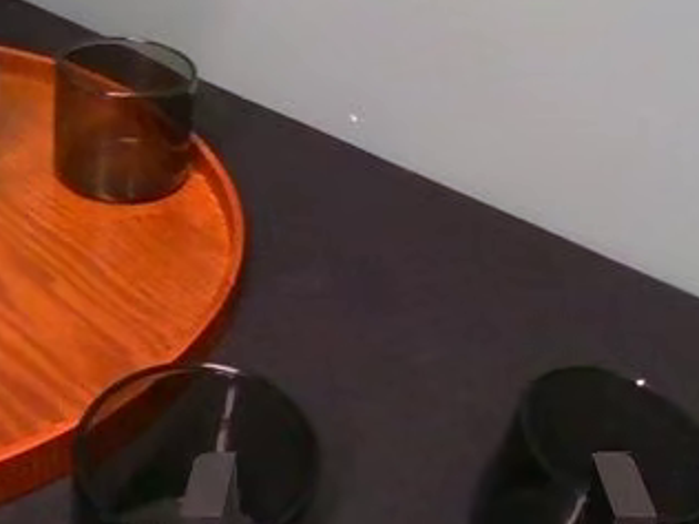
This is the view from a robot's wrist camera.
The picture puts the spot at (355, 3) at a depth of 19.9 in.
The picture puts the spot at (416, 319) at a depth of 15.6 in.
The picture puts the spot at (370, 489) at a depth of 12.1 in.
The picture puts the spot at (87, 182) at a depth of 16.4 in.
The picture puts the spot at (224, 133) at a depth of 20.2 in.
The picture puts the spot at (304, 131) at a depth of 20.9 in.
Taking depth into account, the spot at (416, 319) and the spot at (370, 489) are 4.1 in apart.
